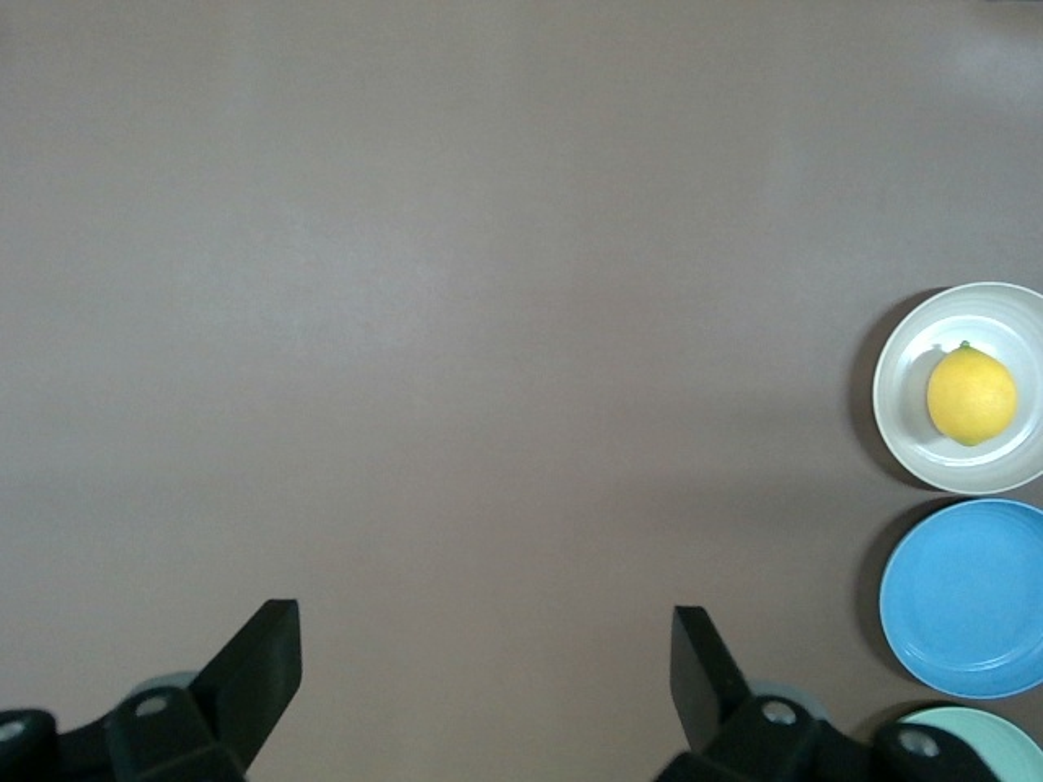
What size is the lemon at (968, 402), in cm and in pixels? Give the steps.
Physical size ≈ 7.5 cm
Edge pixels: (948, 435), (995, 358)
Size in the image = √((995 - 948)² + (435 - 358)²) = 90 px
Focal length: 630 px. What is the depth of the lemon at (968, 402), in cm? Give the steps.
Distance from the camera = focal length × physical size / size in the image = 630 × 7.5 / 90 = 52.5 cm
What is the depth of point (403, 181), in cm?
60.3
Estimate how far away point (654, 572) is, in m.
0.629
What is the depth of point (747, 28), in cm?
58.0
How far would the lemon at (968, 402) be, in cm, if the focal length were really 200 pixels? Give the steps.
Distance from the camera = focal length × physical size / size in the image = 200 × 7.5 / 90 = 16.7 cm
